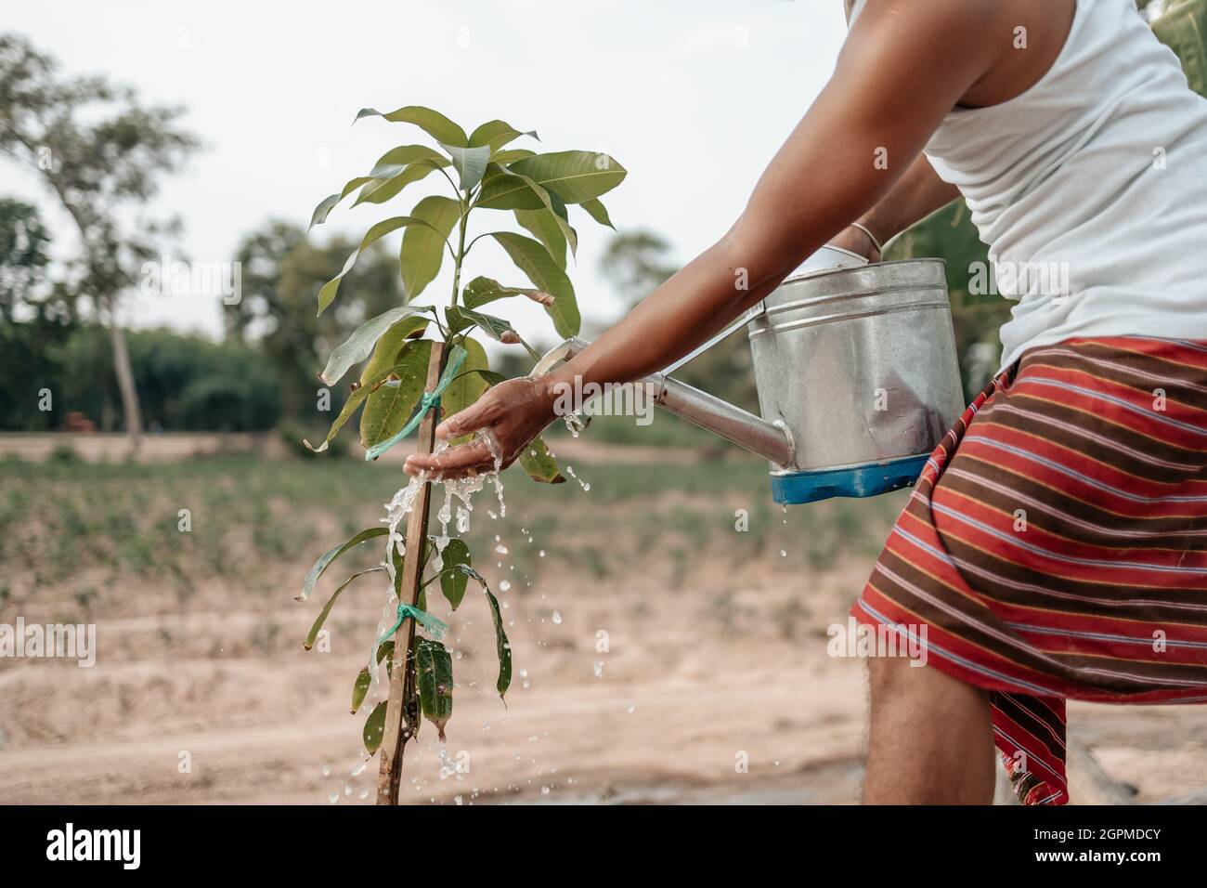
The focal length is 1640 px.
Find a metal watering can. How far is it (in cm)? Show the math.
Pixel: (833, 377)
Opposite edges: (532, 373), (953, 348)
Apparent size = sqrt((953 - 532)^2 + (373 - 348)^2) = 422 px
Actual size: about 46.0 cm
Depth = focal length * actual size / apparent size = 1640 * 46.0 / 422 = 178.8 cm
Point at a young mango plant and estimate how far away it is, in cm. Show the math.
Pixel: (462, 352)
Opposite edges: (370, 752), (496, 120)
Apparent size = sqrt((496 - 370)^2 + (752 - 120)^2) = 644 px
Actual size: about 71.7 cm
Depth = focal length * actual size / apparent size = 1640 * 71.7 / 644 = 182.6 cm
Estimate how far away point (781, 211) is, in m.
1.487
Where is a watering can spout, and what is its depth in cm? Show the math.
Pixel: (698, 410)
Opposite edges: (553, 349), (792, 449)
Apparent size = sqrt((792 - 553)^2 + (449 - 349)^2) = 259 px
Actual size: about 28.2 cm
Depth = focal length * actual size / apparent size = 1640 * 28.2 / 259 = 178.6 cm
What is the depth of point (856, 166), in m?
1.464
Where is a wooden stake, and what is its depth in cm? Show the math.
Pixel: (409, 595)
Opposite edges: (387, 803), (438, 342)
Apparent size = sqrt((438 - 387)^2 + (803 - 342)^2) = 464 px
Actual size: about 49.1 cm
Depth = focal length * actual size / apparent size = 1640 * 49.1 / 464 = 173.5 cm
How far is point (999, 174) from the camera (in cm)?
153.3
